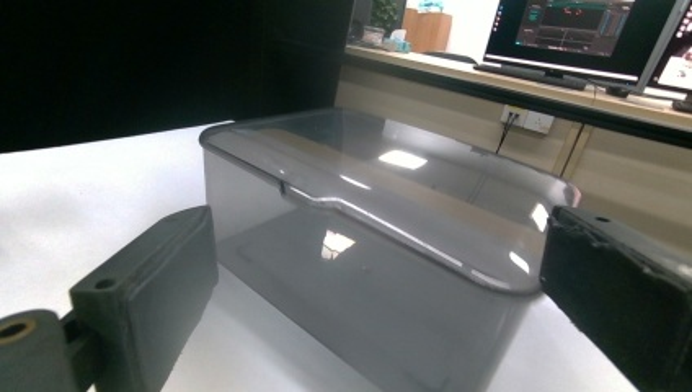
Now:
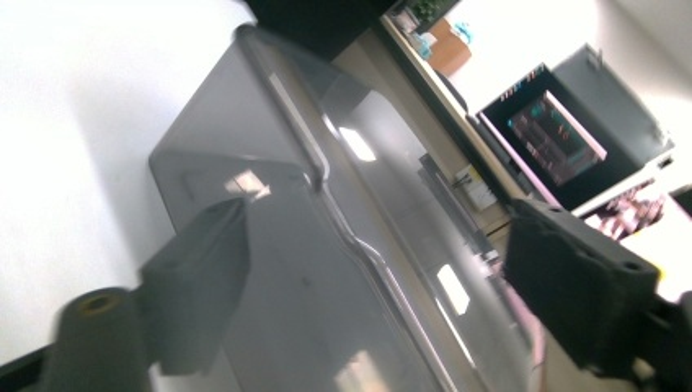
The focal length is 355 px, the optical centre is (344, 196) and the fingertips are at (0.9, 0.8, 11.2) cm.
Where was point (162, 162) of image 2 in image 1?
[219, 249]
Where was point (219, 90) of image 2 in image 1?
[218, 180]
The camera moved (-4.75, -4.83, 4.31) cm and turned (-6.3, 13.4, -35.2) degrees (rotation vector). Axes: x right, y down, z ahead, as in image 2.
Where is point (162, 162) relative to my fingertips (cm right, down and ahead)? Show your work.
Match in image 1: (219, 249)
Lens distortion: small
Corrected for the turn = (219, 249) rotated by (6.3, -13.4, 35.2) degrees = (123, 97)
Parallax in y = 97 - 162 = -65 px
Pixels from centre = 97 - 196 = -99 px
Depth = (focal length × move down - pixels from centre × move ahead) / parallax = (355 × (-4.83) - (-99) × 4.31) / (-65) = (-1714.65 - (-426.69)) / (-65) = -1287.96 / (-65) = 19.8 cm
Right of the camera = (x - centre x) × depth / focal length = (162 - 344) × 19.8 / 355 = -10.2 cm
Down from the camera = (y - centre y) × depth / focal length = (162 - 196) × 19.8 / 355 = -1.9 cm
Offset = (right, down, depth) - fingertips = (-10.2, -1.9, 19.8) - (0.9, 0.8, 11.2) = (-11.1, -2.7, 8.6) cm
Would the fingertips close on that exact spot? no
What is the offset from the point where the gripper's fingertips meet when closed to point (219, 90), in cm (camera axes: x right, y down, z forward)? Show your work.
Match in image 1: (218, 180)
Lens distortion: small
Corrected for the turn = (218, 180) rotated by (6.3, -13.4, 35.2) degrees = (166, 32)
Parallax in y = 32 - 90 = -58 px
Pixels from centre = 32 - 196 = -164 px
Depth = (focal length × move down - pixels from centre × move ahead) / parallax = (355 × (-4.83) - (-164) × 4.31) / (-58) = (-1714.65 - (-706.84)) / (-58) = -1007.81 / (-58) = 17.4 cm
Right of the camera = (x - centre x) × depth / focal length = (219 - 344) × 17.4 / 355 = -6.1 cm
Down from the camera = (y - centre y) × depth / focal length = (90 - 196) × 17.4 / 355 = -5.2 cm
Offset = (right, down, depth) - fingertips = (-6.1, -5.2, 17.4) - (0.9, 0.8, 11.2) = (-7.0, -6.0, 6.2) cm
Would the fingertips close on that exact spot? no
